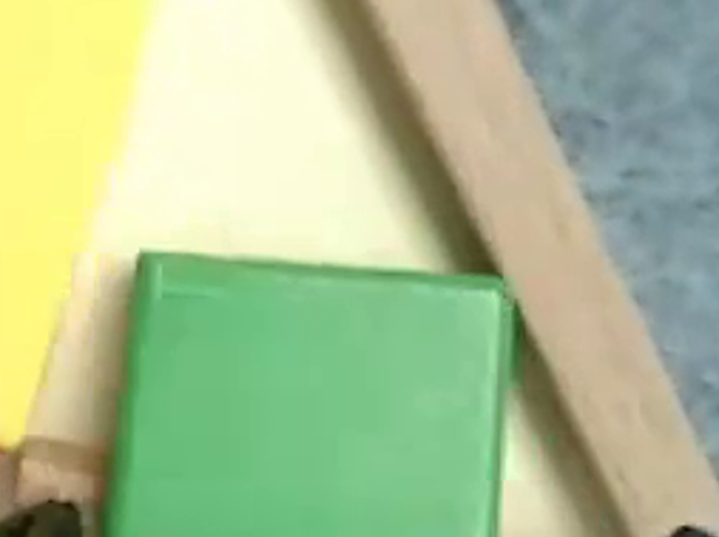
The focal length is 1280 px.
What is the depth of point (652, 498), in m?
0.13
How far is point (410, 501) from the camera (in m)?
0.12
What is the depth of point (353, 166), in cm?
12.6
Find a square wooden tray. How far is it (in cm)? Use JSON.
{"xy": [339, 106], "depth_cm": 12.4}
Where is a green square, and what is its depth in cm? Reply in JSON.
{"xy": [314, 410], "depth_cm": 12.2}
